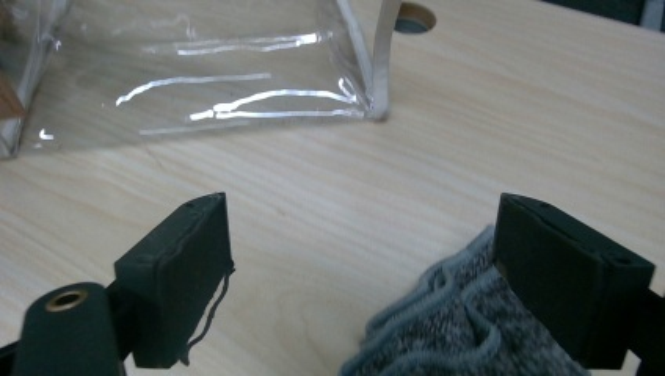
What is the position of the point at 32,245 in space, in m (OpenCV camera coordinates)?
(-0.161, 0.031, 0.182)

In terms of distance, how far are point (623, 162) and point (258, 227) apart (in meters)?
0.24

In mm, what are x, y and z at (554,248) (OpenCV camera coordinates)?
(47, 13, 72)

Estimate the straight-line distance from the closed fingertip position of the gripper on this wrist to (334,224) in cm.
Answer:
8.2

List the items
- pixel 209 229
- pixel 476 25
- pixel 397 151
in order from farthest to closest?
pixel 476 25 > pixel 397 151 > pixel 209 229

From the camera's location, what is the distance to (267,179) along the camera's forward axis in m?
0.21

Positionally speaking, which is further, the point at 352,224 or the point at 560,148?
the point at 560,148

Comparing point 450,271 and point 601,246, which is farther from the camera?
point 450,271

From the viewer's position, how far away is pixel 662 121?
24.2 centimetres

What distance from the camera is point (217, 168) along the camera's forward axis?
211mm

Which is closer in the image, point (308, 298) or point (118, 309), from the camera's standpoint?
point (118, 309)

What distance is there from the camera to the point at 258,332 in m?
0.16

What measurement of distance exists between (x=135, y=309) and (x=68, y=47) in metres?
0.30

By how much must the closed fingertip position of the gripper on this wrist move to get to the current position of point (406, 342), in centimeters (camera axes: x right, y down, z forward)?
(2.1, 5.5, 2.3)

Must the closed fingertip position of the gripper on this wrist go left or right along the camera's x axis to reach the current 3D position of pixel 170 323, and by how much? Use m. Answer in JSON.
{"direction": "left", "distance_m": 0.040}

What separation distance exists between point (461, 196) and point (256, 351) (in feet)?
0.47

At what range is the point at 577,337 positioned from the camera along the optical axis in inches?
2.61

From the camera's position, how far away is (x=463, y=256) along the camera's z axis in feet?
0.54

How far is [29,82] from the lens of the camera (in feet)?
0.81

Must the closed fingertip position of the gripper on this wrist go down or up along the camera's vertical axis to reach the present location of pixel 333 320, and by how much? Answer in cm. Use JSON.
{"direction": "down", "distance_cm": 5.8}

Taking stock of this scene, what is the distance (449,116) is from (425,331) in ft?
0.51

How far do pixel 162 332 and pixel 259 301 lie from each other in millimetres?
111

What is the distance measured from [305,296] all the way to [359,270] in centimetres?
3.2

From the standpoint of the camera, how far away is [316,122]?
9.17 inches

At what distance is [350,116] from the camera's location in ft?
0.78

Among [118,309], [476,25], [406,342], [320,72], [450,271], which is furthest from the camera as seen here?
[476,25]

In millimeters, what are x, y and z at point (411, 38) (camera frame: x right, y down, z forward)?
(67, -126, 285)
